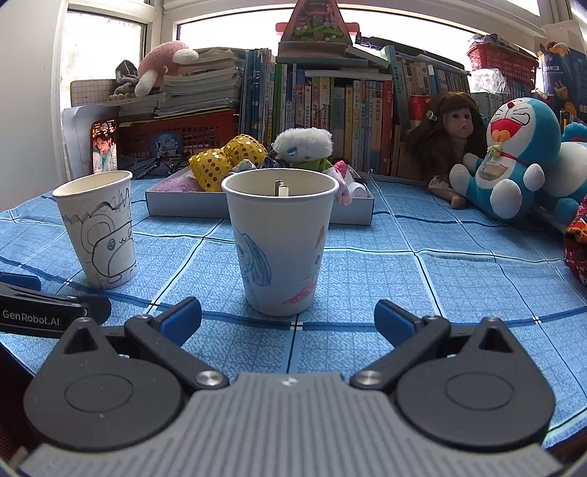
Tell me how far into the scene the white fluffy plush @ x=305, y=145 sits, measured from the camera. [centimetres] Number only. Answer "N/A" if you can't see it. Answer: 33.4
Where along the depth axis is the doll @ x=448, y=139, counting from the camera in centimetres? Number only. Answer "N/A" if you can't see it. Answer: 45.8
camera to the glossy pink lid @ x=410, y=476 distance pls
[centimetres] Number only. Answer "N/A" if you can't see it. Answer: N/A
Find the blue cloth and give the pixel. Answer "N/A" if you can't see it. Answer: x=422, y=279
From where this photo was taken, how far away is pixel x=150, y=152 in centimetres? Number only. Answer: 63.1
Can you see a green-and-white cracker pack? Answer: no
i need the depth for pixel x=82, y=145
[centimetres] Number only. Answer: 52.7
